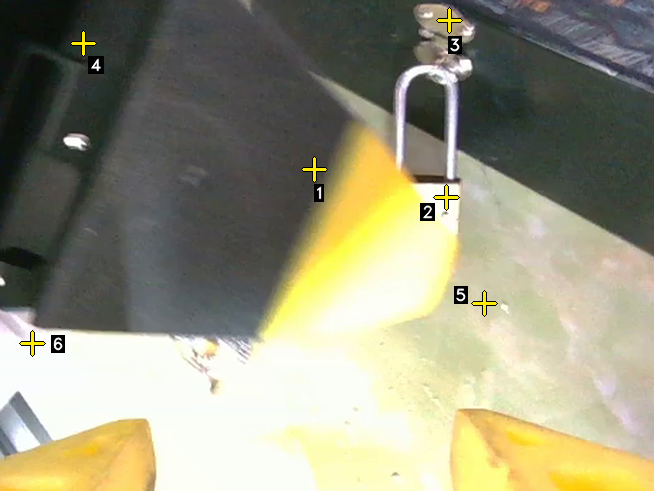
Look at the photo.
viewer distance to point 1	8cm
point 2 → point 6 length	19cm
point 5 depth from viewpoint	24cm
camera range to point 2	24cm
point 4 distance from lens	8cm
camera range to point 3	20cm
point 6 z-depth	24cm
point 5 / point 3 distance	11cm
